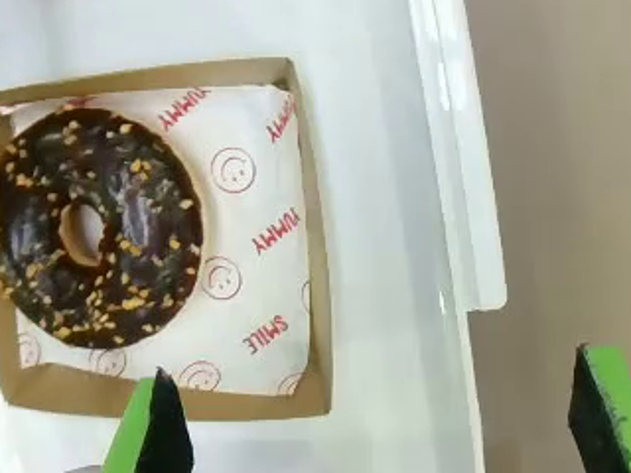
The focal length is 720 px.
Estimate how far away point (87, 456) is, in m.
0.304
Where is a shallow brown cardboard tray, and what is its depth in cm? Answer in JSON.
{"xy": [62, 389], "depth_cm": 28.1}
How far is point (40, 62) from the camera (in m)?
0.277
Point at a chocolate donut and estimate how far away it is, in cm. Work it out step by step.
Position in the image: (109, 294)
Opposite edges: (80, 345), (107, 112)
Size in the image = sqrt((107 - 80)^2 + (345 - 112)^2) = 235 px
Actual size: about 8.9 cm
Depth = focal length * actual size / size in the image = 720 * 8.9 / 235 = 27.3 cm
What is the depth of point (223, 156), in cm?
26.9
